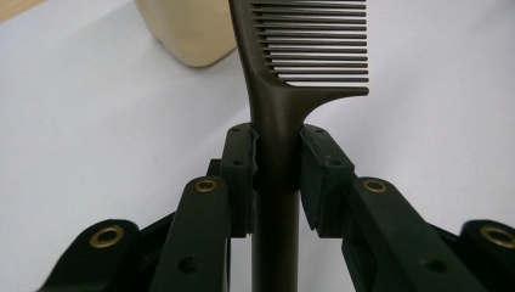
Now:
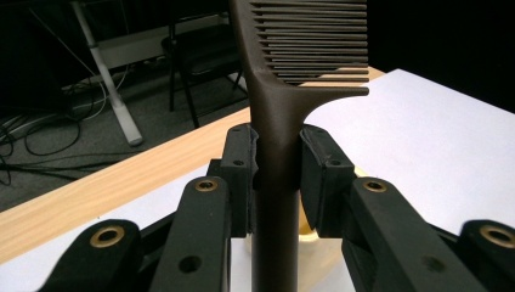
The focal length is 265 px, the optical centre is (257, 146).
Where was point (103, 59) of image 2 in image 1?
out of view
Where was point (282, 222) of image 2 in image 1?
on the gripper
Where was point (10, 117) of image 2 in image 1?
out of view
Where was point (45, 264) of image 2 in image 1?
out of view
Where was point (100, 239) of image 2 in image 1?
on the gripper
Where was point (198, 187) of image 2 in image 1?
on the gripper
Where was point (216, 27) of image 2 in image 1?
out of view
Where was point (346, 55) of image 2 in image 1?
moved
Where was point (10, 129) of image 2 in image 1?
out of view
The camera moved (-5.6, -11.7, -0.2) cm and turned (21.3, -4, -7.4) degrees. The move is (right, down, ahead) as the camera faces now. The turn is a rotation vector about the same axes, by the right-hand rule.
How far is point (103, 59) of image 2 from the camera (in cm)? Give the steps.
In image 1: out of view, so can't triangulate
Estimated depth ≈ 138.3 cm
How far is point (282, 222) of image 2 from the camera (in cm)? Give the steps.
In image 1: it moves with the camera, so can't triangulate
Estimated depth ≈ 9.9 cm
